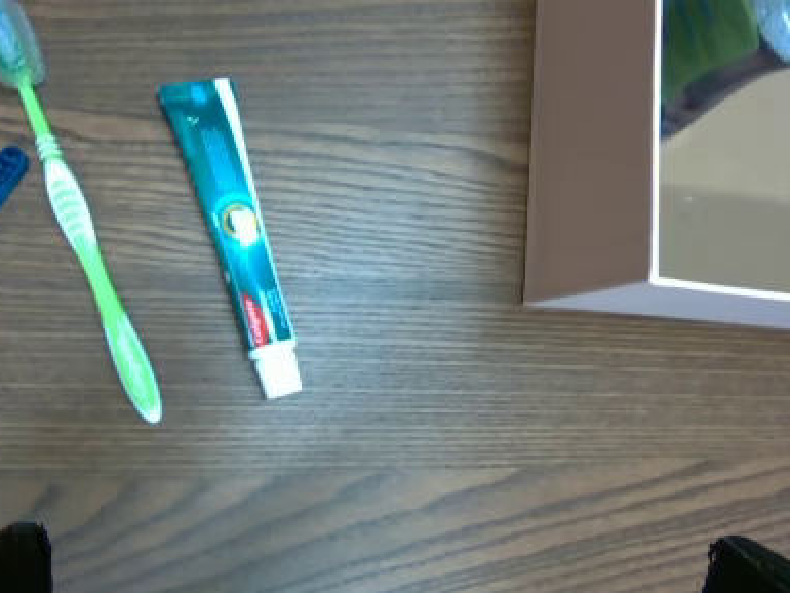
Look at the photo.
Q1. Identify whether the end effector should move up or down in the wrist image to point at the green toothbrush located at <3, 23>.
A1. up

Q2. Quick check: fingertips to the teal toothpaste tube located at <200, 103>, along the approach axis, how far in mm? Roughly is fine. Don't use digits.
A2. two hundred thirty-six millimetres

Q3. Forward distance along the tool axis, fingertips to the green toothbrush located at <3, 23> in mm? Roughly is fine. Don't use digits.
A3. two hundred seventeen millimetres

Q4. How far is the teal toothpaste tube located at <200, 103> displaced vertically from the end effector's aim, in the end effector frame in mm? Roughly is fine. Don't use digits.
A4. up by thirty millimetres

